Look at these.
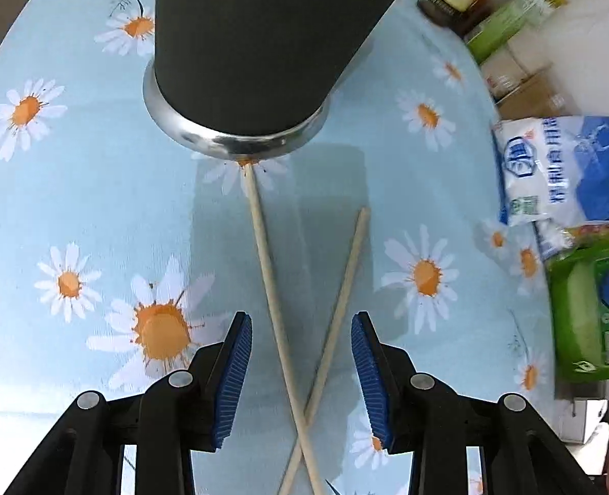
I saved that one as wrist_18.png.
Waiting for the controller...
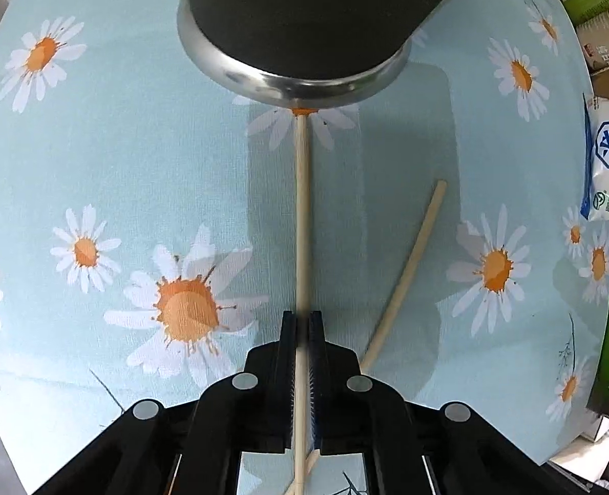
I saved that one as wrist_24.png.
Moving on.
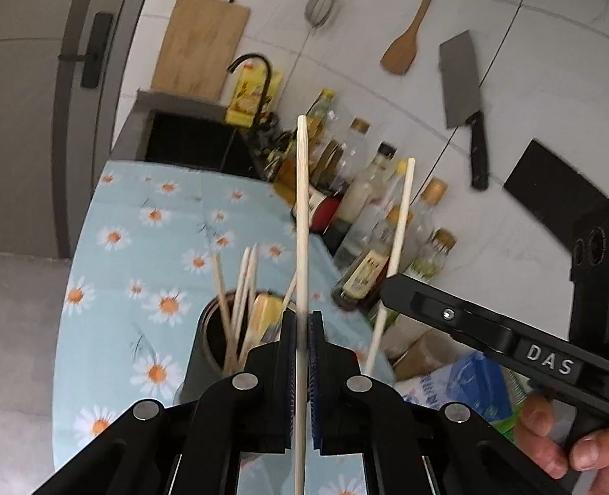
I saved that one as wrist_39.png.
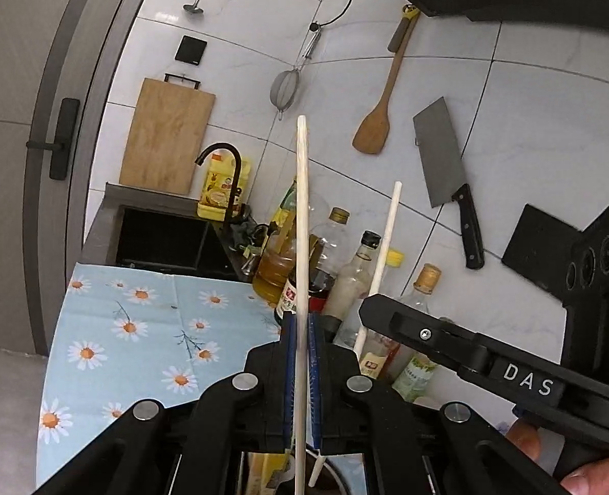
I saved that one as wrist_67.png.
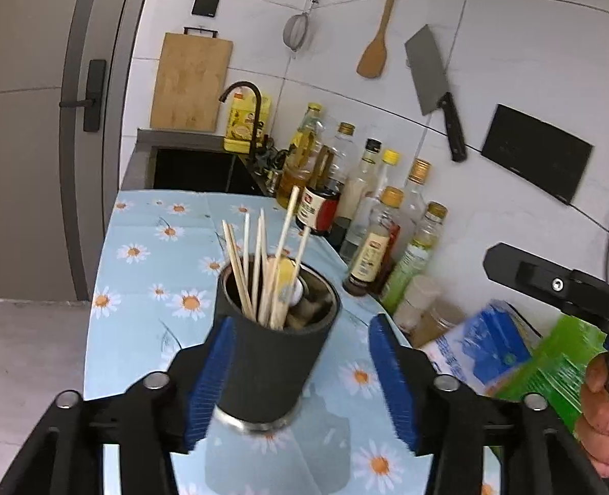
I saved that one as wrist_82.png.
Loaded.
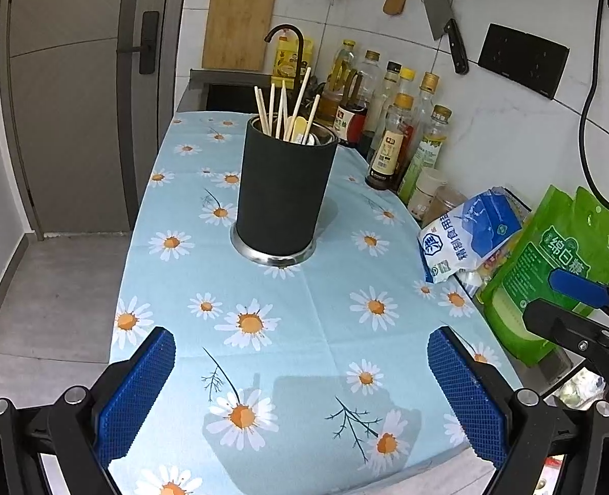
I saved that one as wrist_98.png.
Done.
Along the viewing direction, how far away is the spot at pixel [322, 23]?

Around 1095mm.

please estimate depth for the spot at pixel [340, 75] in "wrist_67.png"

Around 764mm.

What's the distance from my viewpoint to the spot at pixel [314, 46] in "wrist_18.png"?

Around 104mm.

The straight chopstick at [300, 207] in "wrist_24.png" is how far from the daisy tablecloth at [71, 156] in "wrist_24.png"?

Around 108mm.

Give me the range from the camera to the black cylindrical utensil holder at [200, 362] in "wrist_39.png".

Around 201mm.

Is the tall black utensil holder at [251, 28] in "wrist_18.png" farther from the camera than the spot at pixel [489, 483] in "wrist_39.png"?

Yes.

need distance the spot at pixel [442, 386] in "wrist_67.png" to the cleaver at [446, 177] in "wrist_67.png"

Around 324mm.

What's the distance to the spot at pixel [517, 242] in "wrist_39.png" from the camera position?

Around 366mm.

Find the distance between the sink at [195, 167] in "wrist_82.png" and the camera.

Around 1097mm.

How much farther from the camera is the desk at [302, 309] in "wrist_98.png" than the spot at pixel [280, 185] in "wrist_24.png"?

232mm.

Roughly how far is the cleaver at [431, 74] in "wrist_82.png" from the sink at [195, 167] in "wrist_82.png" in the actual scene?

Around 881mm.

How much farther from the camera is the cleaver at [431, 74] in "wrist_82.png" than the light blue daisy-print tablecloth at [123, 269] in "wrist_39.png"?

81mm.

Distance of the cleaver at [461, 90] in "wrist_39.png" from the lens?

Around 435mm.

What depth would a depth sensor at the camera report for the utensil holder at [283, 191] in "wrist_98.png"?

Around 344mm.

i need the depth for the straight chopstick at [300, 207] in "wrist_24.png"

Around 129mm.

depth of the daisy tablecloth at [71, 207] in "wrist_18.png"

Around 128mm.

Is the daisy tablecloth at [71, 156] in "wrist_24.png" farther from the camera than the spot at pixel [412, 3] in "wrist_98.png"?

No.

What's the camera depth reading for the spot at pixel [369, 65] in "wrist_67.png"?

Around 665mm.

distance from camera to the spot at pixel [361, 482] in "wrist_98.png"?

Around 217mm.

